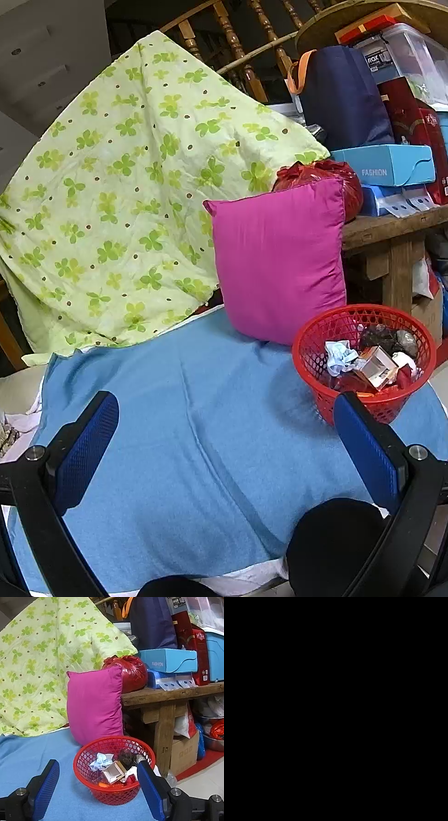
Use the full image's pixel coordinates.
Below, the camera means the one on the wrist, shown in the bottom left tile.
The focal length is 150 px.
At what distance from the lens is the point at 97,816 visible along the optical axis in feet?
1.175

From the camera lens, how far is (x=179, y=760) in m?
0.909

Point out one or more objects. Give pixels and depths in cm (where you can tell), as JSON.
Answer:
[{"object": "wooden bench", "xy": [187, 694], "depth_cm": 66.5}, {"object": "dark red carton", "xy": [192, 647], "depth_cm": 66.3}, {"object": "clear bin", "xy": [199, 603]}, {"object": "light blue box", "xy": [167, 661], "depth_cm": 60.2}, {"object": "small open carton", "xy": [114, 773], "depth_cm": 37.9}, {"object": "green clover-print quilt", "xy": [46, 655], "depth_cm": 113.8}]

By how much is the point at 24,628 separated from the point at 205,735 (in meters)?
1.839

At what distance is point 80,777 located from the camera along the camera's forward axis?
35.3 centimetres

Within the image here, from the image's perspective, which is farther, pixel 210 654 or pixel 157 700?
pixel 210 654

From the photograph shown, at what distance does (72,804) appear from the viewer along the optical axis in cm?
39.5

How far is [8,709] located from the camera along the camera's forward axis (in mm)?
1021

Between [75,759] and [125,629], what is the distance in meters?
1.313

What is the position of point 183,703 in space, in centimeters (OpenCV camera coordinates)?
(37.4, -3.6, 72.3)

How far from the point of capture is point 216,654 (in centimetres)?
71.5

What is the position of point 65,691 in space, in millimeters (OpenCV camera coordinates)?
(-363, -138, 1135)

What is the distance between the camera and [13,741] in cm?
84.0

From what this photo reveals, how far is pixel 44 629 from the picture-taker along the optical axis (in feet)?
3.588

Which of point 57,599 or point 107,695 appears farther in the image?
point 57,599

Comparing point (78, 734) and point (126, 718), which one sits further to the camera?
point (126, 718)

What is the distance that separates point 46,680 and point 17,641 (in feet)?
1.563

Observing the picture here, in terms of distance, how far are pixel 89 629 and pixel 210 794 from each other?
4.370 feet
